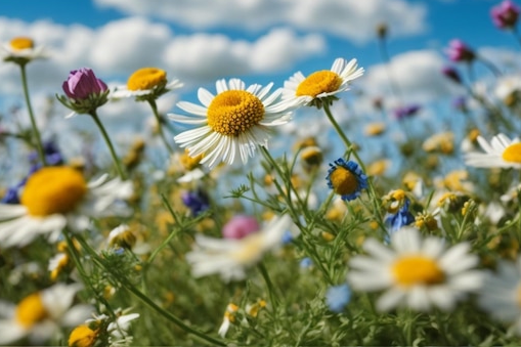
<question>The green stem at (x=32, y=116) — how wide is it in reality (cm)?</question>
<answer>~0.2 centimetres</answer>
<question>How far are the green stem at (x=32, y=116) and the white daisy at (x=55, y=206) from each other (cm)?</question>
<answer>~16.2 centimetres</answer>
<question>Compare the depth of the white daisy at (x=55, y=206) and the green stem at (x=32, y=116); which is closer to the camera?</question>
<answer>the white daisy</answer>
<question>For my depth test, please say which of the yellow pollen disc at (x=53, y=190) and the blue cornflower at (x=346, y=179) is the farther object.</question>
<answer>the blue cornflower</answer>
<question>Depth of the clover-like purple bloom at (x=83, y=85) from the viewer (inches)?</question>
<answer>~12.9 inches</answer>
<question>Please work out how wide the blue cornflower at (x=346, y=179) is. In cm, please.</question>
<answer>~1.6 centimetres</answer>
